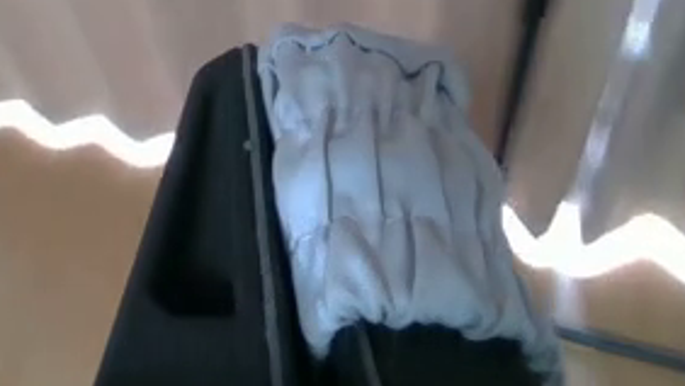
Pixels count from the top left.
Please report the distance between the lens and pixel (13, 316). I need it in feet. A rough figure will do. 4
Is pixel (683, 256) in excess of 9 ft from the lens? No.
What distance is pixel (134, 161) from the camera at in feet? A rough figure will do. 5
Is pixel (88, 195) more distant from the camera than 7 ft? No.
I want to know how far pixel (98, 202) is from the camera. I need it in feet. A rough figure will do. 5
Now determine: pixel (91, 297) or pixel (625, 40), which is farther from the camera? pixel (91, 297)
